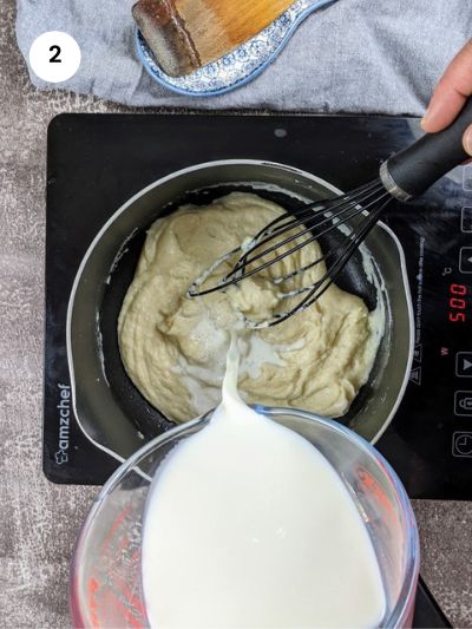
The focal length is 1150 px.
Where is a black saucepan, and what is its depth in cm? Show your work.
Location: (117, 272)
Opposite edges: (67, 323), (405, 276)
Size in pixels = √((405 - 67)² + (323 - 276)²) = 341 px
True size ≈ 22.8 cm
Distance from the camera = focal length · true size / size in pixels = 1150 · 22.8 / 341 = 76.9 cm
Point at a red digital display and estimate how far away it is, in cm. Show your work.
Location: (458, 302)
Opposite edges: (458, 284), (458, 321)
Size in pixels = 321 - 284 = 37 px
True size ≈ 2.4 cm
Distance from the camera = focal length · true size / size in pixels = 1150 · 2.4 / 37 = 74.6 cm
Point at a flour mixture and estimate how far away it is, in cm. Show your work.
Location: (205, 325)
Opposite edges: (132, 282), (368, 374)
Size in pixels = √((368 - 132)² + (374 - 282)²) = 253 px
True size ≈ 16.9 cm
Distance from the camera = focal length · true size / size in pixels = 1150 · 16.9 / 253 = 76.8 cm
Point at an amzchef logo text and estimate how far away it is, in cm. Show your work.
Location: (64, 423)
Opposite edges: (60, 464), (65, 385)
Size in pixels = √((65 - 60)² + (464 - 385)²) = 79 px
True size ≈ 5.3 cm
Distance from the camera = focal length · true size / size in pixels = 1150 · 5.3 / 79 = 77.2 cm
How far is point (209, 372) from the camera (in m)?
0.772
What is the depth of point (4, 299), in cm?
79.1
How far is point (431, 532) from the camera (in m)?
0.779
